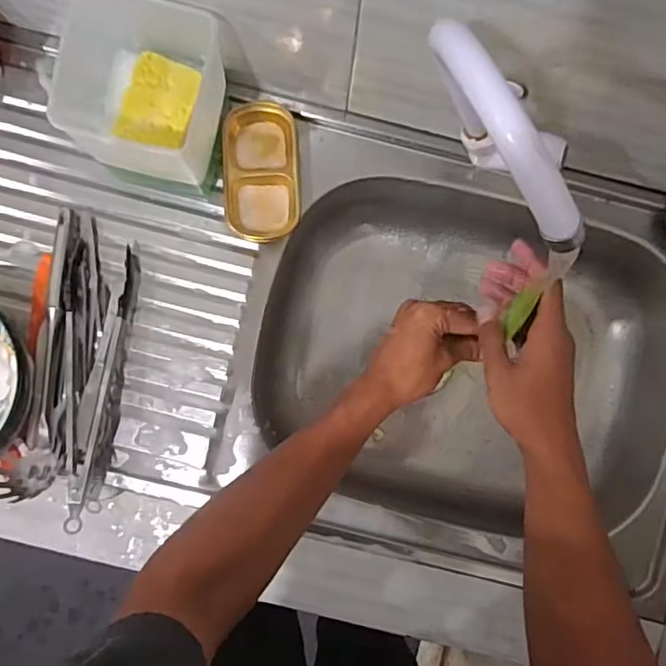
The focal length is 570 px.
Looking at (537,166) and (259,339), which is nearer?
(537,166)

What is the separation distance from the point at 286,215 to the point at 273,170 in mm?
52

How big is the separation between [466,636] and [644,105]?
1.913ft

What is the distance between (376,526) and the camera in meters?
0.642

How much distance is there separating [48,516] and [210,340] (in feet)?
0.914

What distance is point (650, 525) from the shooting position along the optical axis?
67.0cm

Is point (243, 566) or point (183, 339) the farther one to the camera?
point (183, 339)

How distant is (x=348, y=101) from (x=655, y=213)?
0.394m

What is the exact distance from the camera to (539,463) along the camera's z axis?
17.75 inches

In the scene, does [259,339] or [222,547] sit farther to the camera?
[259,339]

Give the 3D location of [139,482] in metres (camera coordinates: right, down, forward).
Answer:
(-0.229, 0.178, 0.651)

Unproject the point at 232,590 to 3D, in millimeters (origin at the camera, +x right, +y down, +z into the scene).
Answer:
(-77, 196, 413)

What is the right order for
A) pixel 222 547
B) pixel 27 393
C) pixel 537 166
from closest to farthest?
pixel 537 166 < pixel 222 547 < pixel 27 393

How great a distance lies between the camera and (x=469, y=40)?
1.093 ft

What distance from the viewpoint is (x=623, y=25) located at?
18.32 inches

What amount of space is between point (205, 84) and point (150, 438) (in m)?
0.382

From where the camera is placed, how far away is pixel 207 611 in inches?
15.62

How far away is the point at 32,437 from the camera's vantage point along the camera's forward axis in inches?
24.79

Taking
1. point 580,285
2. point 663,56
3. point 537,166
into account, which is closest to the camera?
point 537,166

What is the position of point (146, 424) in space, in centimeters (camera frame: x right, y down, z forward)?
(-22.0, 11.0, 65.6)

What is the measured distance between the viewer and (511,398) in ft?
1.522

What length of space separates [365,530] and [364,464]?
117mm

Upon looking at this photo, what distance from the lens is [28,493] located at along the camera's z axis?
1.961 ft
